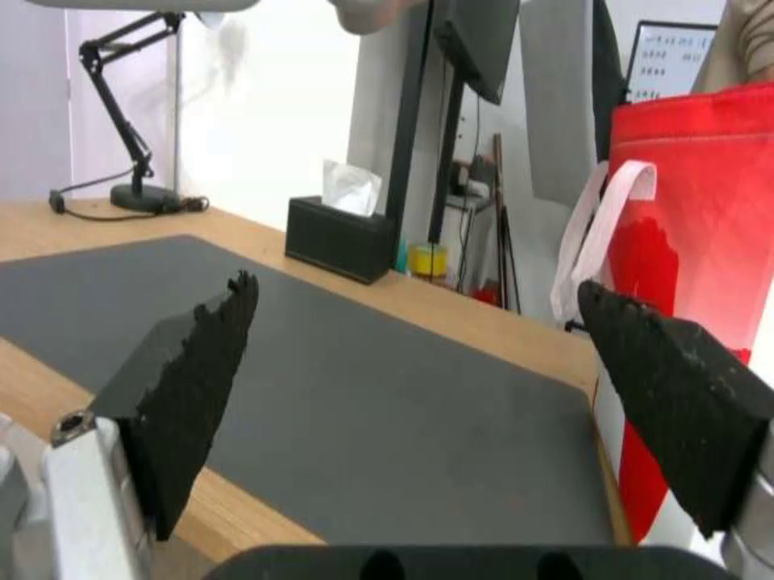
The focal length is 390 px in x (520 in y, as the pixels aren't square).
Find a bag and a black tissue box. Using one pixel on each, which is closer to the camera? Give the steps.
Bag: at (689, 250), depth ≈ 28.9 cm
Black tissue box: at (347, 244), depth ≈ 79.4 cm
Depths: 28.9 < 79.4
Closer to the camera: bag
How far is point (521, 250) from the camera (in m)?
3.062
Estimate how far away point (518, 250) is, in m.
3.071
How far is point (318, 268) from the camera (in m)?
0.823
